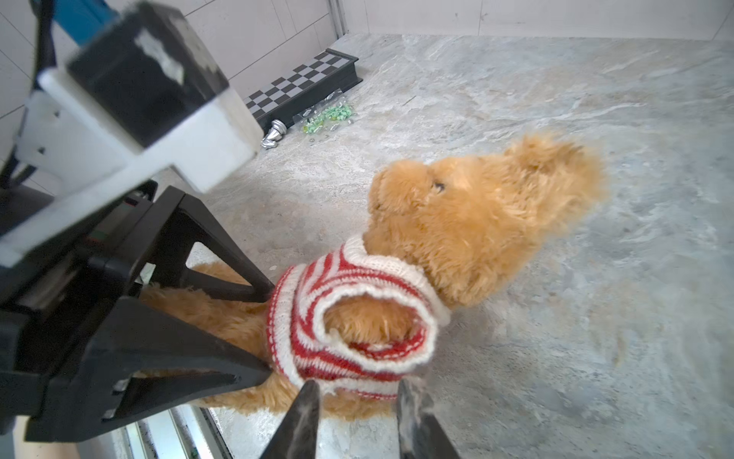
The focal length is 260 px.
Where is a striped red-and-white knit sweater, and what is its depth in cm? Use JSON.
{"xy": [312, 354], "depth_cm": 12.9}
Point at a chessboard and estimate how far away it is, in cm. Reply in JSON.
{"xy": [327, 74], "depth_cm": 50.0}
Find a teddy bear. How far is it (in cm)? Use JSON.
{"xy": [350, 321], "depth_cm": 12.7}
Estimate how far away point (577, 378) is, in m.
0.186
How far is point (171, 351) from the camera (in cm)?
10.1
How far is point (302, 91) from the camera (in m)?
0.488
